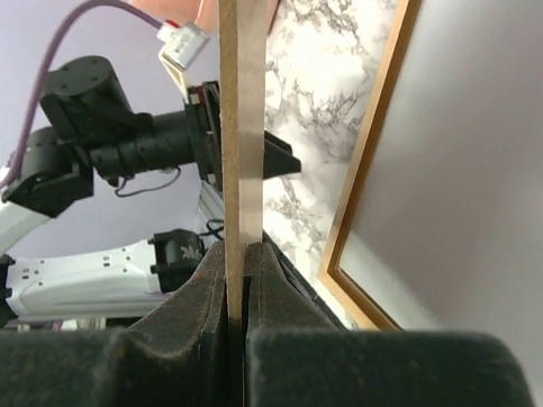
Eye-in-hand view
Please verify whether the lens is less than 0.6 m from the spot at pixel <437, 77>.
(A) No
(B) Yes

B

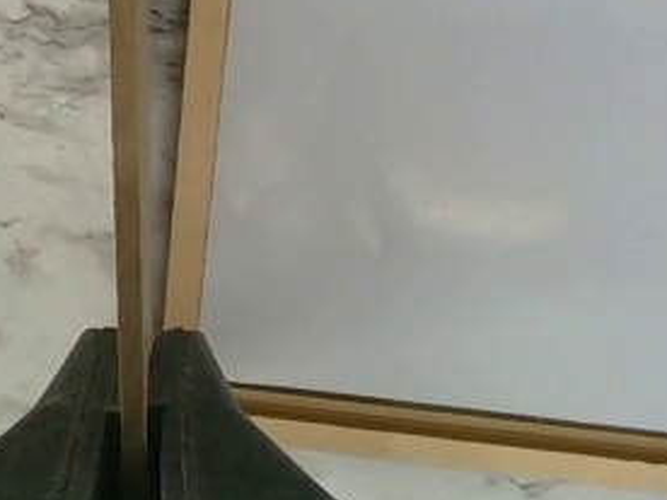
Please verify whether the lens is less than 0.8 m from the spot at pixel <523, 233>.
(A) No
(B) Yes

B

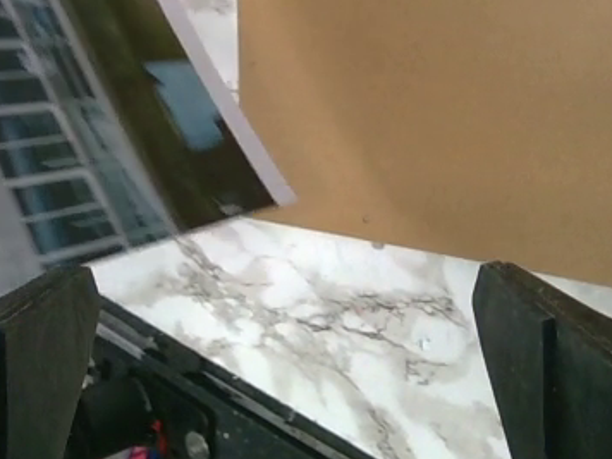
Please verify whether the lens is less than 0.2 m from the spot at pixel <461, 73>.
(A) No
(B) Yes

A

